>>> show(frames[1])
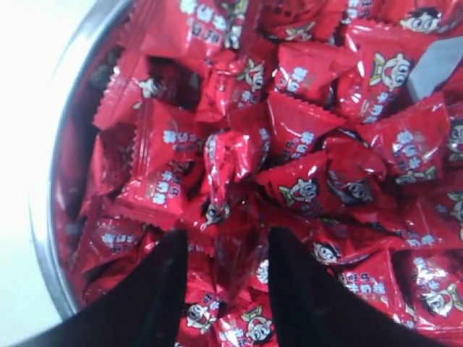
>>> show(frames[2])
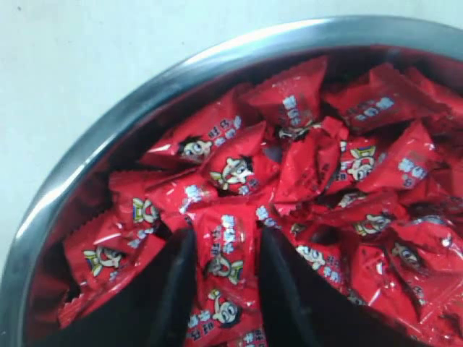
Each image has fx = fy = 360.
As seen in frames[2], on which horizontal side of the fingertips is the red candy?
right

